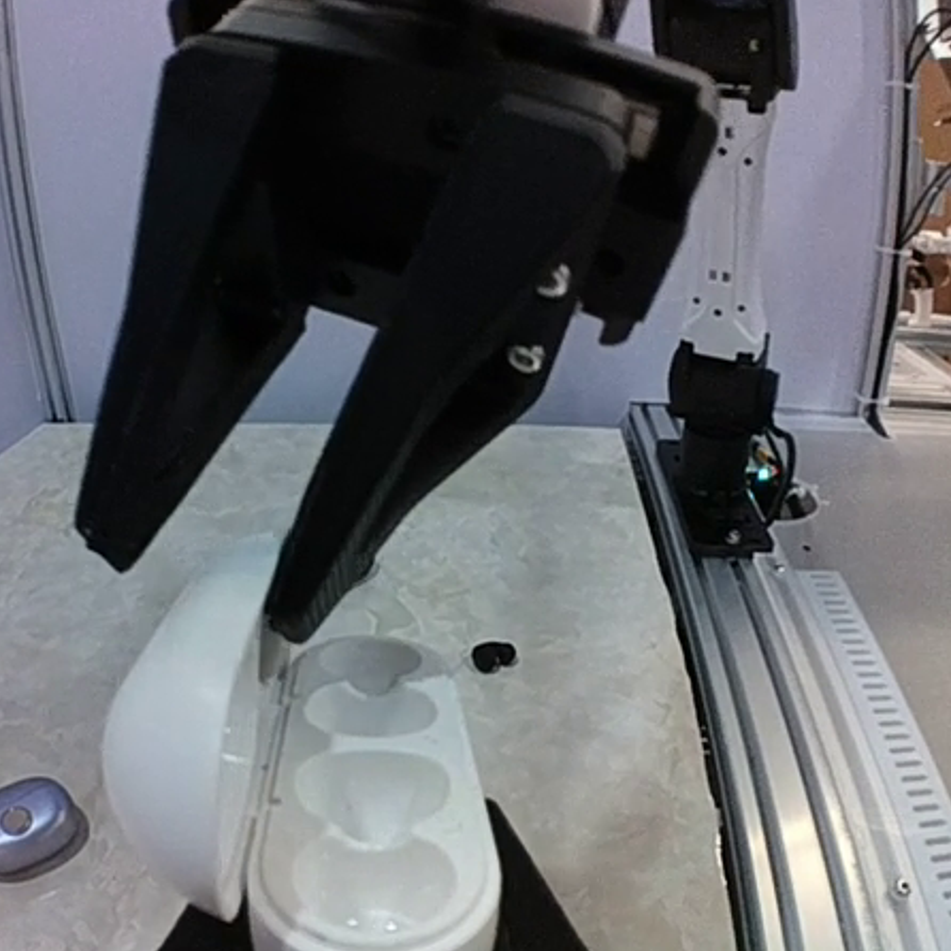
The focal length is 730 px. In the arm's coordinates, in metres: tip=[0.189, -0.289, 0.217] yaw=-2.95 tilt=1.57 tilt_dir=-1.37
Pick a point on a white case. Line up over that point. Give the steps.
White case: at (312, 777)
Going straight down, the gripper lands at: (372, 834)
Error right in the picture ~ -0.005 m
Error up in the picture ~ -0.008 m (measured parallel to the ground, though from here the point appears above the landing spot)
Picture right, in the arm's axes = (cos(yaw), sin(yaw)) = (cos(-2.95), sin(-2.95)) = (-0.982, -0.190)
Picture up, in the arm's axes = (-sin(yaw), cos(yaw)) = (0.190, -0.982)
Move = error right * picture right + error up * picture up = -0.005 * (-0.982, -0.190) + (-0.008) * (0.190, -0.982) = (0.003, 0.009) m
Target = tip + move = (0.189, -0.289) + (0.003, 0.009) = (0.192, -0.280) m
Distance to move = sqrt(0.003**2 + 0.009**2) = 0.009 m
Lined up already (within 0.02 m)? 0.009 < 0.02, so yes
